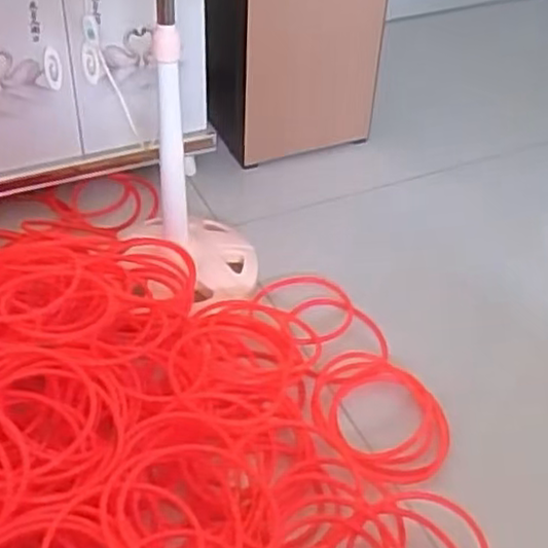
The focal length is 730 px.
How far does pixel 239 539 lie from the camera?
0.860 metres

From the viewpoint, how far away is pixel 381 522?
92.4 cm

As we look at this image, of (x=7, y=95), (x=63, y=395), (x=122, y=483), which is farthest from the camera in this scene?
(x=7, y=95)

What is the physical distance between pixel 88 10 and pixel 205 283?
47.4 cm

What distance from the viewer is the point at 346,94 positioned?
1332 mm

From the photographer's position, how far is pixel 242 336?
3.709 ft

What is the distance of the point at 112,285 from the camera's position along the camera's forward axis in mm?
1060

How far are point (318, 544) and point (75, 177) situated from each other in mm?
804

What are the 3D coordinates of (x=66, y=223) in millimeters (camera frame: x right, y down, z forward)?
(-379, -94, 1320)

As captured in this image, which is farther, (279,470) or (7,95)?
(7,95)

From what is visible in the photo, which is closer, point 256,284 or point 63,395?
point 63,395

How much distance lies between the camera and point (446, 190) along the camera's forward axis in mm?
1558

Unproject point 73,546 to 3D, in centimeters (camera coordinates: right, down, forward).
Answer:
(-21.1, 28.2, 79.7)

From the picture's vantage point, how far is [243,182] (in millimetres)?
1549

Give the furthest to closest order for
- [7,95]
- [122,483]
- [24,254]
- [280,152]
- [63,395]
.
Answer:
[280,152] → [7,95] → [24,254] → [63,395] → [122,483]

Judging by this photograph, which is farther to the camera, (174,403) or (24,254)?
(24,254)

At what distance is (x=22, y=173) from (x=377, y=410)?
0.731 m

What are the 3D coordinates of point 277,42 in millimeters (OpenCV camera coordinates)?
(5, -379, 1164)

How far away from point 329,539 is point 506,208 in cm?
96.6

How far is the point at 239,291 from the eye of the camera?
1.210 m

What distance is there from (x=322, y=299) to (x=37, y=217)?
1.798 feet

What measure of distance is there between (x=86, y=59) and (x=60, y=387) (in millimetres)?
563

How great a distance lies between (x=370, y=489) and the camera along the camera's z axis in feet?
3.170
